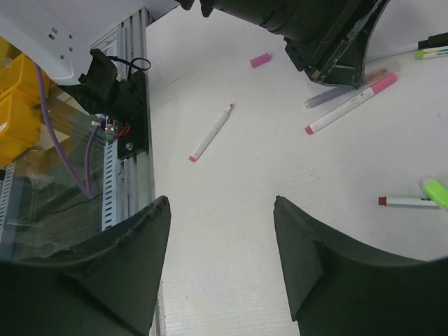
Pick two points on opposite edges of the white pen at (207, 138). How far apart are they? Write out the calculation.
Actual span ≈ 11.4 cm
Opposite edges: (191, 161), (233, 104)
Apparent span = √((233 - 191)² + (161 - 104)²) = 71 px
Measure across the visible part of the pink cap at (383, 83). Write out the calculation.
Actual span ≈ 3.0 cm
Opposite edges: (373, 90), (395, 76)
Apparent span = √((395 - 373)² + (90 - 76)²) = 26 px
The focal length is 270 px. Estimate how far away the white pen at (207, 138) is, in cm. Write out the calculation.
Distance from the camera = focal length × actual span / apparent span = 270 × 11.4 / 71 = 43.4 cm
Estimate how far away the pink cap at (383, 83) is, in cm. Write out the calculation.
Distance from the camera = focal length × actual span / apparent span = 270 × 3.0 / 26 = 31.2 cm
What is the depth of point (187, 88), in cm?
50.0
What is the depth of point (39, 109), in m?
0.737
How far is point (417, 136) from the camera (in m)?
0.302
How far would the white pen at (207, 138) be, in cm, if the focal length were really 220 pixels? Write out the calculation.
Distance from the camera = focal length × actual span / apparent span = 220 × 11.4 / 71 = 35.3 cm
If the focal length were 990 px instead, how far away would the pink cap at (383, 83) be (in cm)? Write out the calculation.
Distance from the camera = focal length × actual span / apparent span = 990 × 3.0 / 26 = 114.2 cm
